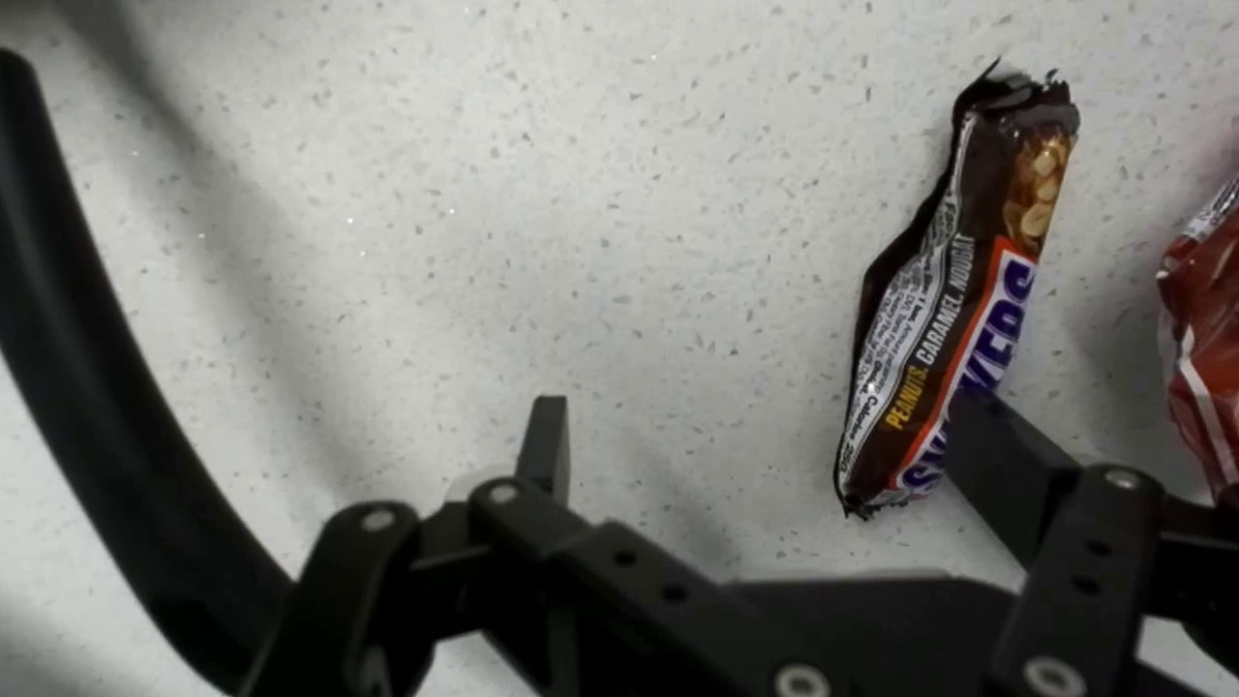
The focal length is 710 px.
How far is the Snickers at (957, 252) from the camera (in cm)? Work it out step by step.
Actual size ~ 11.9 cm
Edges: (884, 508), (1010, 73)
Size in pixels = sqrt((1010 - 884)**2 + (508 - 73)**2) = 453 px
Depth = focal length * actual size / size in pixels = 710 * 11.9 / 453 = 18.7 cm
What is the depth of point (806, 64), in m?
0.185
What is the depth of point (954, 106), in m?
0.169
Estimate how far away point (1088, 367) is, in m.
0.210
